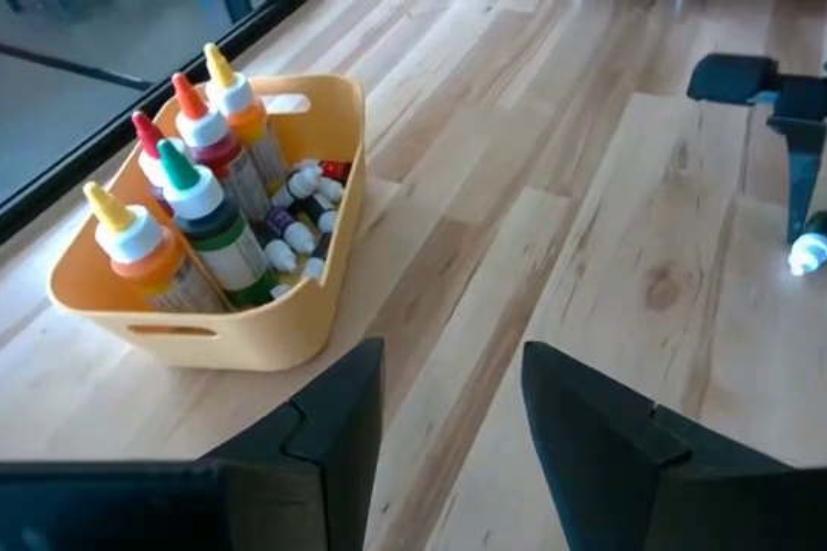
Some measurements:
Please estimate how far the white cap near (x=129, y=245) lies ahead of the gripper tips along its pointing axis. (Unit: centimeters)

14.0 cm

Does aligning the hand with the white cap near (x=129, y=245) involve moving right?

No

